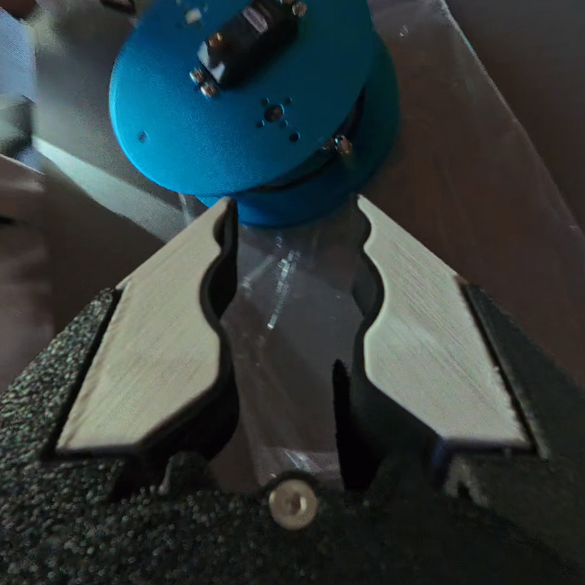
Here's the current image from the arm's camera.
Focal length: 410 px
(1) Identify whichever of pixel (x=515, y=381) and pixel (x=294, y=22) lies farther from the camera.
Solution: pixel (x=294, y=22)
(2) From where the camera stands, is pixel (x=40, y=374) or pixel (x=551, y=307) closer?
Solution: pixel (x=40, y=374)
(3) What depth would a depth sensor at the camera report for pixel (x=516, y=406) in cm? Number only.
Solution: 7.0
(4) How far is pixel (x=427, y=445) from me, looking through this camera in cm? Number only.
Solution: 6.7
